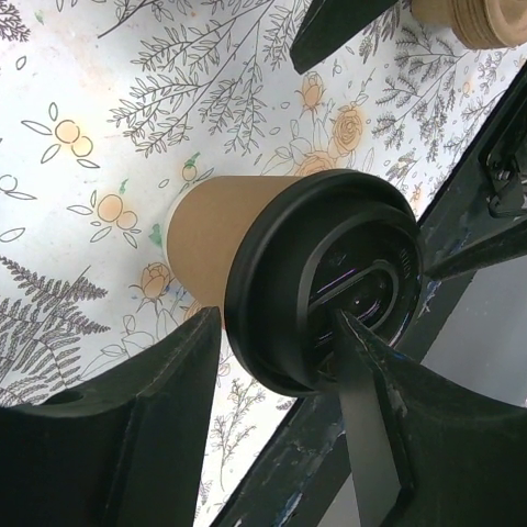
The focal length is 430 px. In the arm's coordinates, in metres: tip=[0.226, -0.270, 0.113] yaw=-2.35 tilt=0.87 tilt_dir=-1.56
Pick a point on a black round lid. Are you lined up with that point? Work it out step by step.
Black round lid: at (334, 244)
Where the gripper would land if lowered straight down: (276, 319)
Error right in the image ≈ 0.012 m
Error up in the image ≈ 0.028 m
Image right, in the arm's axes = (cos(yaw), sin(yaw)) = (cos(-2.35), sin(-2.35)) = (-0.703, -0.711)
Image up, in the arm's axes = (-sin(yaw), cos(yaw)) = (0.711, -0.703)
Move = error right × image right + error up × image up = 0.012 × (-0.703, -0.711) + 0.028 × (0.711, -0.703) = (0.011, -0.028) m
New position = tip + move = (0.226, -0.270) + (0.011, -0.028) = (0.237, -0.298) m
Distance to move = √(0.011² + (-0.028)²) = 0.030 m
Lined up (within 0.02 m)? 0.030 ≥ 0.02, so no
